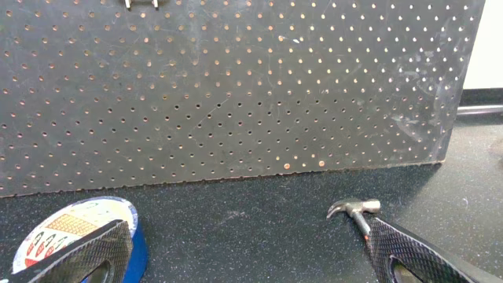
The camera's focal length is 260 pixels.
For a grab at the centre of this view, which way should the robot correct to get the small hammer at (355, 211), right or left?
right
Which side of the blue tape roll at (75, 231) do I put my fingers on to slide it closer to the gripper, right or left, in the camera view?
left
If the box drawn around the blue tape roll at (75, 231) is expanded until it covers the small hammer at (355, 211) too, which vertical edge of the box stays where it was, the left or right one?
left
